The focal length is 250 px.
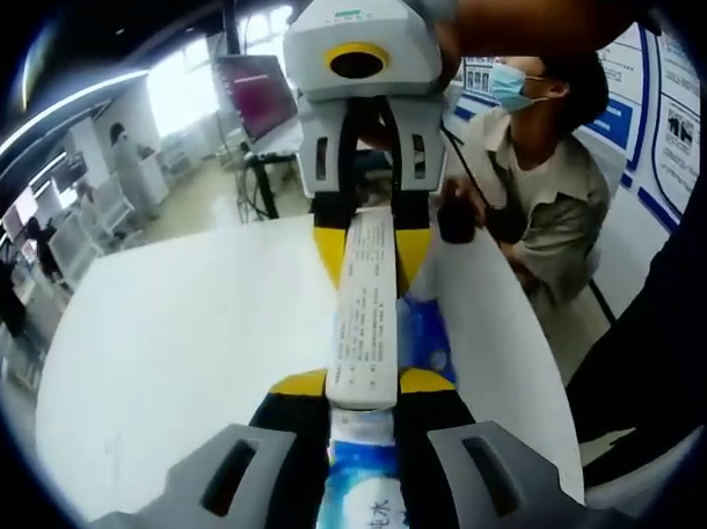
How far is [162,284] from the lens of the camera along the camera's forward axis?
0.360 metres

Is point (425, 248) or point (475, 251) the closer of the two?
point (425, 248)

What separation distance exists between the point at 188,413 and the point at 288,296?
0.205 metres

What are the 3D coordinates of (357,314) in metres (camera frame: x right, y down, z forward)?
(0.002, 0.022, 0.108)

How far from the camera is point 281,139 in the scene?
489 mm

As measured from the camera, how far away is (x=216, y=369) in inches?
9.39

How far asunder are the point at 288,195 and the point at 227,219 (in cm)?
60.4

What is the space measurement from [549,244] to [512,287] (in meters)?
0.267

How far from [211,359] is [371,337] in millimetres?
251

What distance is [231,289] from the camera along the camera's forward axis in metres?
0.331

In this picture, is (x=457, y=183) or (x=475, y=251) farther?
(x=457, y=183)

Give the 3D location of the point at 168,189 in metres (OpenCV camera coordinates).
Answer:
(-2.895, -1.148, 2.870)

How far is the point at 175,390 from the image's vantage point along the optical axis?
21.5cm

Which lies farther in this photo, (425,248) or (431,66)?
(425,248)

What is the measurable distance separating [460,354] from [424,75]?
0.243 m

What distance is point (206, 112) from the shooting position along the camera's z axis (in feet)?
10.184

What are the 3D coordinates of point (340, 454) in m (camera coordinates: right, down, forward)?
(-0.011, 0.143, 0.143)

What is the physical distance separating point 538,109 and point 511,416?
1.507ft

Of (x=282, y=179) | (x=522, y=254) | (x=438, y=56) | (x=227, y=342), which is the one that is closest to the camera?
(x=438, y=56)

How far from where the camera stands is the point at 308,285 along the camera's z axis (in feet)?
1.053

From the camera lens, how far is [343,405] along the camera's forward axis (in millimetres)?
81

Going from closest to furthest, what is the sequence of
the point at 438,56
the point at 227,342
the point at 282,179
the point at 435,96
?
the point at 438,56 < the point at 435,96 < the point at 227,342 < the point at 282,179

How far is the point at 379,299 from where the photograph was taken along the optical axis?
0.112 metres
